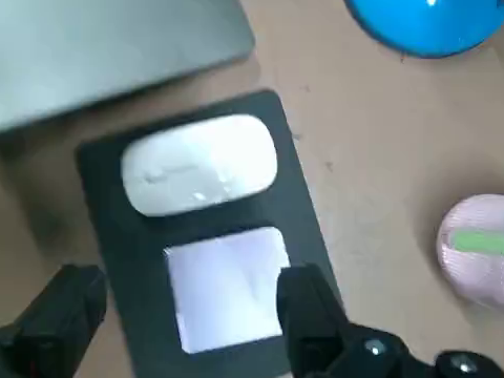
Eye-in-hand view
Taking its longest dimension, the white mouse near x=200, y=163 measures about 11.2 cm.
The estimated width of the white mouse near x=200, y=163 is 5.9 cm.
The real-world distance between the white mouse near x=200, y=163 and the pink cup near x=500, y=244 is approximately 19.3 cm.
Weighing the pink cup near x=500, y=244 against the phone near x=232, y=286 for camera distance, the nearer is the pink cup.
